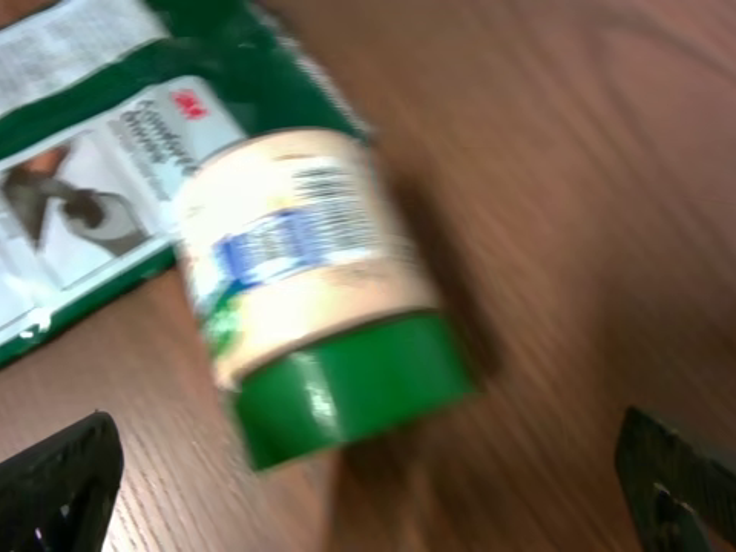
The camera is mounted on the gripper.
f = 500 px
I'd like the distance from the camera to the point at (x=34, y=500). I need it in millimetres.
It's roughly 71 mm from the lens.
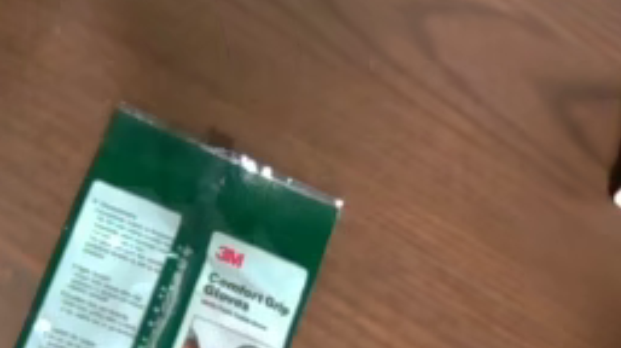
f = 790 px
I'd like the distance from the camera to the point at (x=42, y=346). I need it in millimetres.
It's roughly 386 mm from the lens.
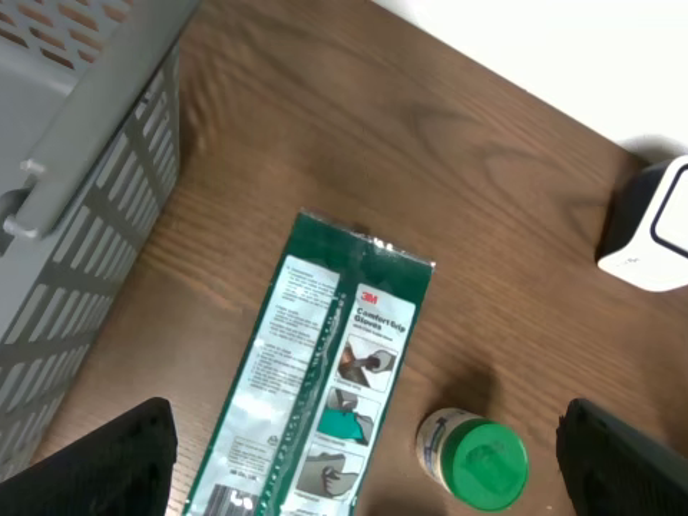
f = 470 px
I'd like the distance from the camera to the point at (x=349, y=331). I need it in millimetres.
It's roughly 418 mm from the lens.
